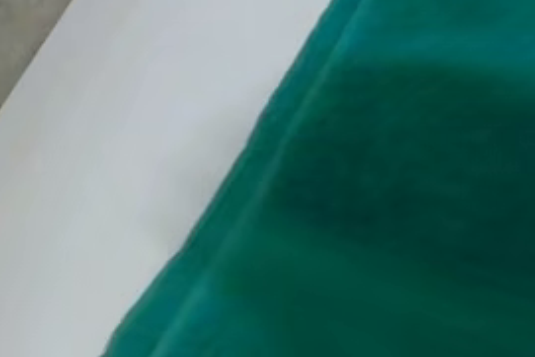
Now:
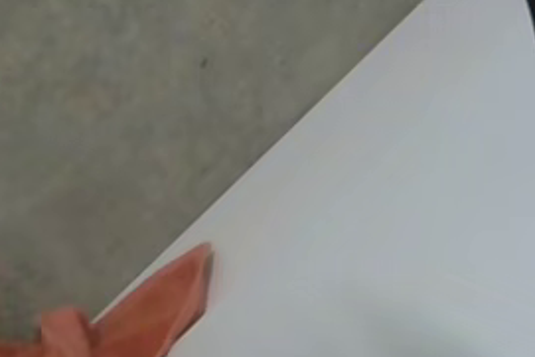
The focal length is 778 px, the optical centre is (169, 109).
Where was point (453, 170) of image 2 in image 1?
[153, 77]
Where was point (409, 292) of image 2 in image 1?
[117, 220]
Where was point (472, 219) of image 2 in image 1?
[169, 125]
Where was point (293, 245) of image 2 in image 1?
[22, 196]
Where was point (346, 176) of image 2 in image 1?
[67, 109]
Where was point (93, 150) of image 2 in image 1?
out of view
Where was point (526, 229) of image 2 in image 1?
[213, 123]
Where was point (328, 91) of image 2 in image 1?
[56, 24]
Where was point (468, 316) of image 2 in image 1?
[166, 232]
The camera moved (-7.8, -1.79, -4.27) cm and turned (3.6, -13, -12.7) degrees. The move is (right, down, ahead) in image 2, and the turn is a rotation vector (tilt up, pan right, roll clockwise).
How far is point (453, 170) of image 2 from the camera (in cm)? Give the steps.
Same point in image 1: (153, 77)
Lens distortion: small
With the camera's turn undone = (153, 77) rotated by (-3.6, 13, 12.7) degrees = (333, 143)
Shift in x = 333 - 453 = -120 px
Pixels from centre = 333 - 169 = 164 px
Depth = (focal length * move right - pixels from centre * move ahead) / shift = (778 * (-7.8) - 164 * (-4.27)) / (-120) = (-6068.4 - (-700.28)) / (-120) = -5368.12 / (-120) = 44.7 cm
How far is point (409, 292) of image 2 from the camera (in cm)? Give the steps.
Same point in image 1: (117, 220)
Lens distortion: small
With the camera's turn undone = (117, 220) rotated by (-3.6, 13, 12.7) degrees = (264, 276)
Shift in x = 264 - 409 = -145 px
Pixels from centre = 264 - 169 = 95 px
Depth = (focal length * move right - pixels from centre * move ahead) / shift = (778 * (-7.8) - 95 * (-4.27)) / (-145) = (-6068.4 - (-405.65)) / (-145) = -5662.75 / (-145) = 39.1 cm
